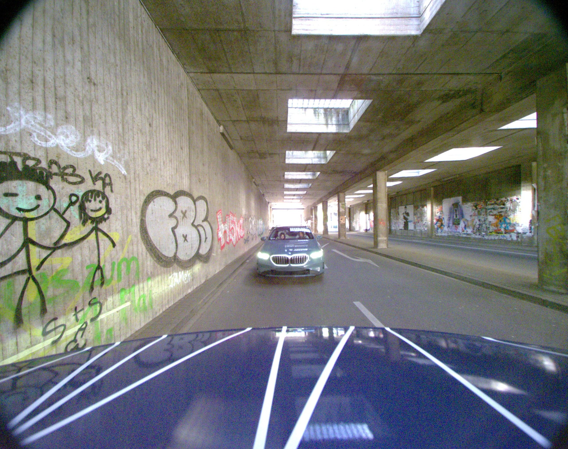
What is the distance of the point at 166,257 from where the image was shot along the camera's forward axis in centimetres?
361

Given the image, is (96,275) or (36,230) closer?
(36,230)

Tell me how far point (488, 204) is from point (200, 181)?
1727cm

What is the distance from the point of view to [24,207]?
165 centimetres

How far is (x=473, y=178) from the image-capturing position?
1386cm

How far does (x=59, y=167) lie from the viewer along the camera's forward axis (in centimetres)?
192

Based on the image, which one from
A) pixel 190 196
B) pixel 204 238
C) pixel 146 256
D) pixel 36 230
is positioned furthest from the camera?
pixel 204 238

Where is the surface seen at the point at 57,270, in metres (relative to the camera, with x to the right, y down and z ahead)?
(-2.14, 0.41, 1.88)

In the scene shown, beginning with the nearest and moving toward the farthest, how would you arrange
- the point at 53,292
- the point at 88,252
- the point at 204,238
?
the point at 53,292
the point at 88,252
the point at 204,238

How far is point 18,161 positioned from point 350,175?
539 inches

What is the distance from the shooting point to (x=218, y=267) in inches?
254

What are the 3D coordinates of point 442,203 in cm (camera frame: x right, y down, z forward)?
(1314, -197, 1662)

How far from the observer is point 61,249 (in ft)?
6.32

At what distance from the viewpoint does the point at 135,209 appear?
114 inches

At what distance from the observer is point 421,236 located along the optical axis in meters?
19.5

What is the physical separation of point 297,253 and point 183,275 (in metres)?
2.78

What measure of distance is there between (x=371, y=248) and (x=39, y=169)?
40.8 ft

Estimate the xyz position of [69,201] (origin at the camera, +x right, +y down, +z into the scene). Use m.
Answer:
(-2.17, -0.25, 2.01)

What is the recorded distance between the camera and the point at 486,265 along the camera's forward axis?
7207 millimetres

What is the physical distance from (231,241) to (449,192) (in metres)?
17.5

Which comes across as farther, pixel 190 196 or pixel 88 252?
pixel 190 196

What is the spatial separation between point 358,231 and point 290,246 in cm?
3099
